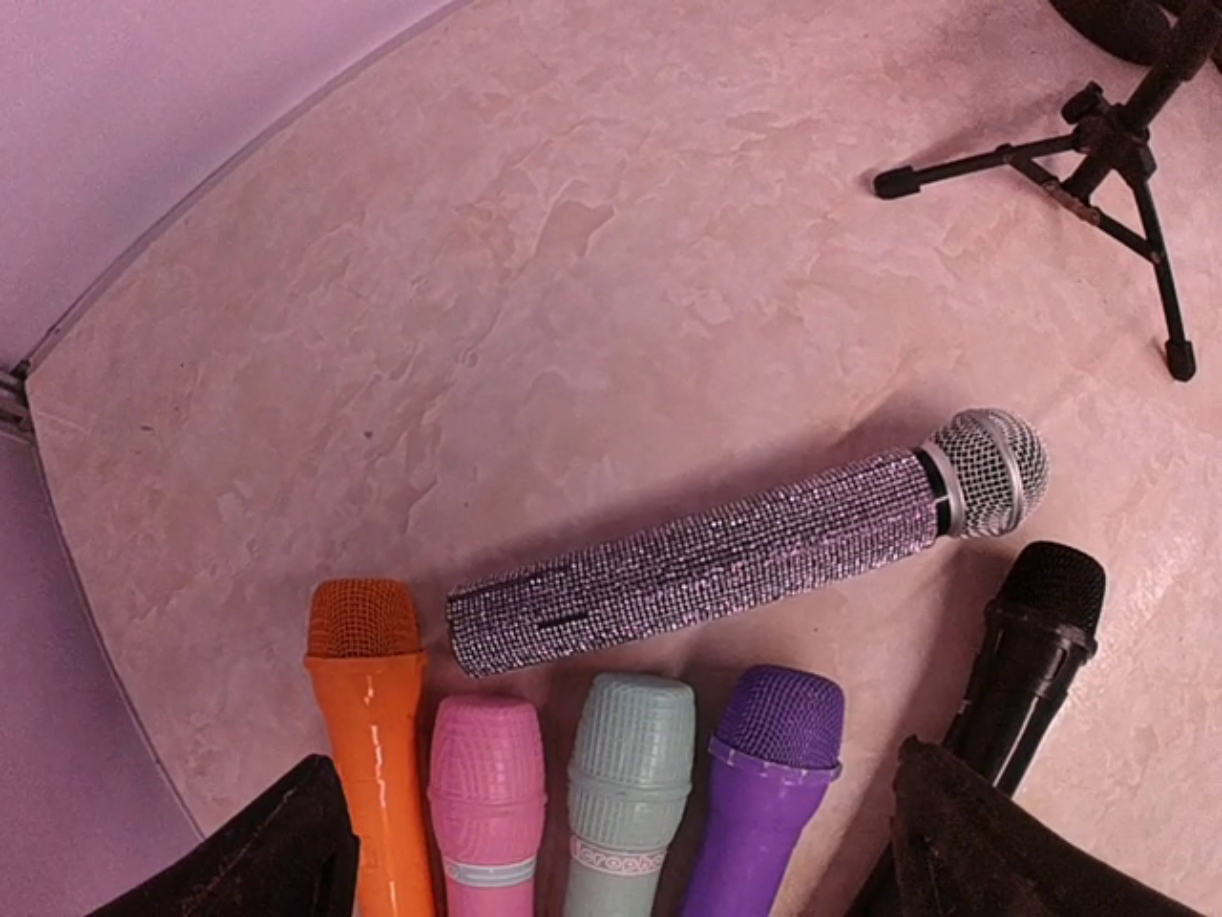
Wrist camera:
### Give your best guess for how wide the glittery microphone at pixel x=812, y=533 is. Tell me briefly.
The glittery microphone at pixel x=812, y=533: about 37 mm.

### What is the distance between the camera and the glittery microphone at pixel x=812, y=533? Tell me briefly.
226 mm.

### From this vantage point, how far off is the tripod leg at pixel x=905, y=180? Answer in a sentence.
I'd estimate 289 mm.

